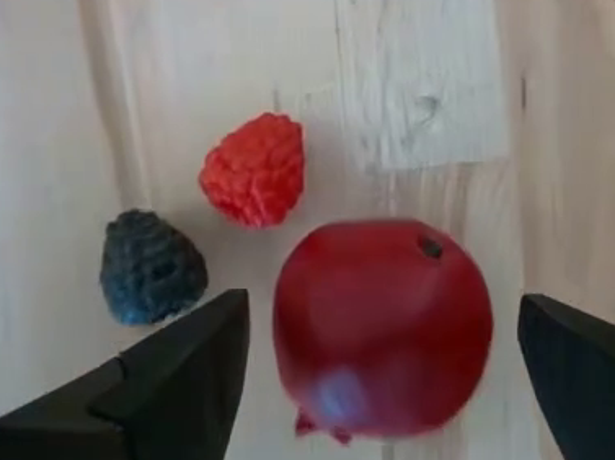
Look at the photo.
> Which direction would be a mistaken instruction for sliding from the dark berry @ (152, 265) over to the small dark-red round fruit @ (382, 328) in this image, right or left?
left
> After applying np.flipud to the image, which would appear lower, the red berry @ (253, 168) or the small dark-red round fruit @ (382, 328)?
the red berry
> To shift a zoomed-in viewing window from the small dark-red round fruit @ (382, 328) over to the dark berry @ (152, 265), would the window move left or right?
left
